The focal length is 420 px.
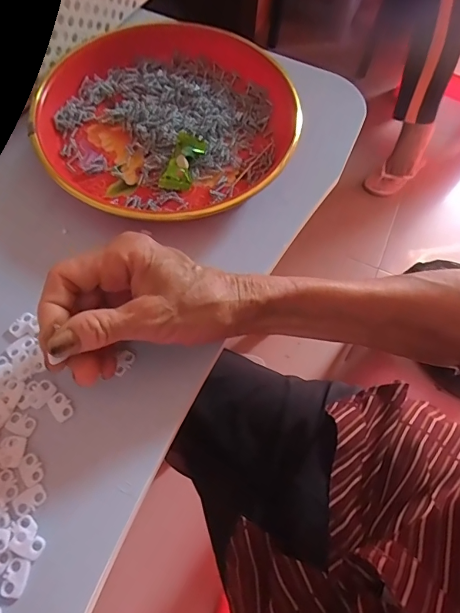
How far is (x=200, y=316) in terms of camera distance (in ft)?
0.790

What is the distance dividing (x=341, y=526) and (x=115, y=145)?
38.2cm

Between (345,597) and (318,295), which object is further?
(345,597)

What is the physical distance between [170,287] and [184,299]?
1.1 cm

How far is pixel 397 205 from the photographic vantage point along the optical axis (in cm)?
131.8

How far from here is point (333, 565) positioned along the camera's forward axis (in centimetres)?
34.2

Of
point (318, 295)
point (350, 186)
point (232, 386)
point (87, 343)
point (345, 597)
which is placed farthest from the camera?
point (350, 186)

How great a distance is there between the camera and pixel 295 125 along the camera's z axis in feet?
1.193

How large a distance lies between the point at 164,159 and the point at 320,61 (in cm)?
164.1

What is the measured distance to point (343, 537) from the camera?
0.356m

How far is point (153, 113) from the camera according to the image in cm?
37.6

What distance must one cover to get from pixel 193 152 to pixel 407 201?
116.4 cm

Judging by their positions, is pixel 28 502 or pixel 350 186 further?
pixel 350 186

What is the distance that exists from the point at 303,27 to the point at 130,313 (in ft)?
5.835

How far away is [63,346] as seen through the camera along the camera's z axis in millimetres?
227

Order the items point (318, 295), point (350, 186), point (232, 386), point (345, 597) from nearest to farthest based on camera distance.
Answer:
1. point (318, 295)
2. point (345, 597)
3. point (232, 386)
4. point (350, 186)

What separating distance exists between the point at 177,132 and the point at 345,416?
0.979 feet

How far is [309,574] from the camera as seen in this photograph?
13.41 inches

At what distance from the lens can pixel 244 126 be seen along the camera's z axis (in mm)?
377

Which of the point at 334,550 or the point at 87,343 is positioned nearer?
the point at 87,343

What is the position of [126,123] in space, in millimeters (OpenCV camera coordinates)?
(-92, -162, 373)

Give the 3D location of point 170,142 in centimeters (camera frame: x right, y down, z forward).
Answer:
(-5.1, -14.0, 36.1)

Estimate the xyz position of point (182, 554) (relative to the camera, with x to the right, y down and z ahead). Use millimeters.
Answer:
(-96, 502, 854)
